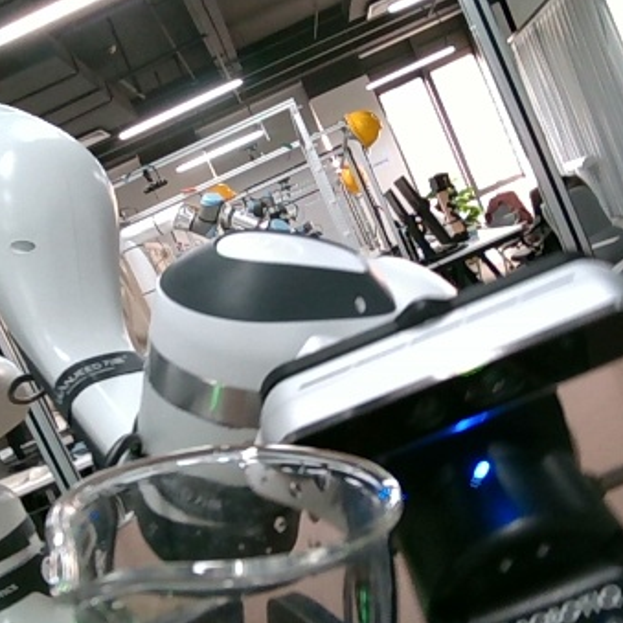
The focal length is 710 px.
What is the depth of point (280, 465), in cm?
13.5
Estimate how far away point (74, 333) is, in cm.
43.4
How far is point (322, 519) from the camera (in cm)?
12.9
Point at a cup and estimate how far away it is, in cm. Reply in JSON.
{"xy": [221, 570], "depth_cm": 9.3}
